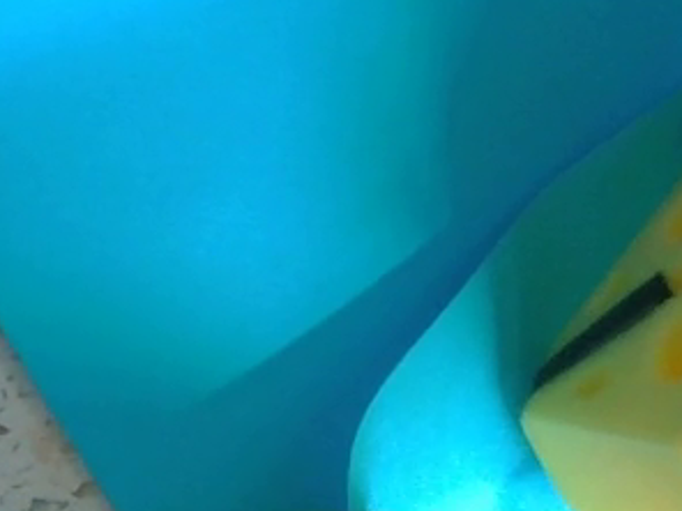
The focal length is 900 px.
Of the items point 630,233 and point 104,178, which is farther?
point 630,233

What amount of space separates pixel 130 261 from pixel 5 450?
23 mm

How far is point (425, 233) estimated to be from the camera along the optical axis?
0.342 feet

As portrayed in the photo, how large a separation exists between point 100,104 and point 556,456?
2.39 inches

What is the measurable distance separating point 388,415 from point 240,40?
45 millimetres

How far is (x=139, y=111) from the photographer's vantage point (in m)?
0.091

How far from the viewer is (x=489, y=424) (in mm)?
106

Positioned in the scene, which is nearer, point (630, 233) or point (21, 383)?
point (21, 383)

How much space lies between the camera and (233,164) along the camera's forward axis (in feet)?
0.313

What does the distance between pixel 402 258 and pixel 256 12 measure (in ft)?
0.104

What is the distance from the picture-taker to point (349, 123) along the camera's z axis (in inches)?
3.93

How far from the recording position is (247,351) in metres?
0.097

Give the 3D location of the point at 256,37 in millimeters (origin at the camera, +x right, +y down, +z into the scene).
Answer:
(-9, -23, 95)

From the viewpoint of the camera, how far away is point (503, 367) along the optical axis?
0.348 feet

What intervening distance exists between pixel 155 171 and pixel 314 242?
0.019m

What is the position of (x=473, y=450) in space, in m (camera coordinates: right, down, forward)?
(0.015, 0.023, 0.105)

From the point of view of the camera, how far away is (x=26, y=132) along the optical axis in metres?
0.087

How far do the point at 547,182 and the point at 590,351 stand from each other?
2.2 cm

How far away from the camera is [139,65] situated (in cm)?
9.1

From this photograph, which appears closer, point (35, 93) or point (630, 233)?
point (35, 93)

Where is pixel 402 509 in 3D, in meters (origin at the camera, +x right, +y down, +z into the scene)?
(0.007, 0.029, 0.102)
